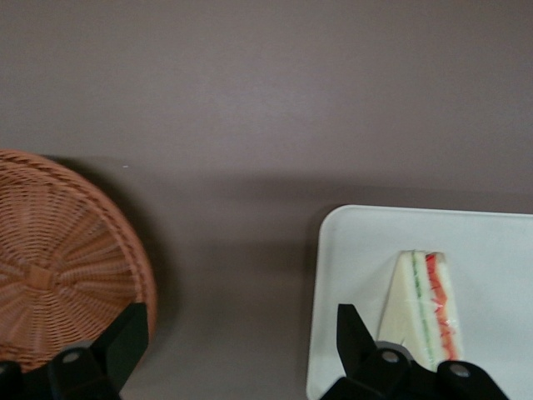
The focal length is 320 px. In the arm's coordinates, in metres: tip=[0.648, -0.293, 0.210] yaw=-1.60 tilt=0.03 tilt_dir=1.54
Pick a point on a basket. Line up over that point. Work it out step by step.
Basket: at (62, 258)
Going straight down, the gripper lands at: (263, 220)
Error right in the image ≈ -0.229 m
Error up in the image ≈ -0.040 m
Image right, in the arm's axes = (cos(yaw), sin(yaw)) = (cos(-1.60), sin(-1.60)) = (-0.029, -1.000)
Image up, in the arm's axes = (-sin(yaw), cos(yaw)) = (1.000, -0.029)
Move = error right * image right + error up * image up = -0.229 * (-0.029, -1.000) + (-0.040) * (1.000, -0.029) = (-0.033, 0.230) m
New position = tip + move = (0.648, -0.293) + (-0.033, 0.230) = (0.615, -0.063) m
Distance to move = sqrt((-0.033)^2 + 0.230^2) = 0.232 m
Lined up already (within 0.02 m)? 0.232 >= 0.02, so no
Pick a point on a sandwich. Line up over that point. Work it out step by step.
Sandwich: at (422, 304)
Going straight down, the gripper lands at: (263, 220)
Error right in the image ≈ 0.164 m
Error up in the image ≈ -0.078 m
Image right, in the arm's axes = (cos(yaw), sin(yaw)) = (cos(-1.60), sin(-1.60)) = (-0.029, -1.000)
Image up, in the arm's axes = (-sin(yaw), cos(yaw)) = (1.000, -0.029)
Move = error right * image right + error up * image up = 0.164 * (-0.029, -1.000) + (-0.078) * (1.000, -0.029) = (-0.083, -0.162) m
New position = tip + move = (0.648, -0.293) + (-0.083, -0.162) = (0.565, -0.455) m
Distance to move = sqrt((-0.083)^2 + (-0.162)^2) = 0.182 m
Lined up already (within 0.02 m)? 0.182 >= 0.02, so no
